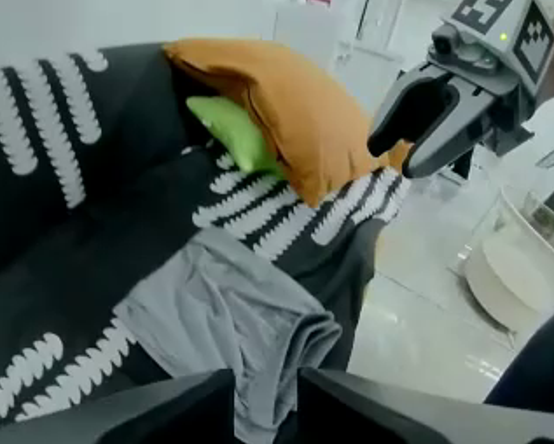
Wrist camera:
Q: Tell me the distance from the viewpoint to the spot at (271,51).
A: 55.9 centimeters
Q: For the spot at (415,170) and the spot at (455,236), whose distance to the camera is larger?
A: the spot at (455,236)
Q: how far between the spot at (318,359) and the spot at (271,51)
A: 63.0 centimeters
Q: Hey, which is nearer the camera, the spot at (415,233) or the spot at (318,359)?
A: the spot at (318,359)
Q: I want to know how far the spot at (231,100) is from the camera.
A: 60.2 centimeters
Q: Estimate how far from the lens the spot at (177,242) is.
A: 43.3 centimeters
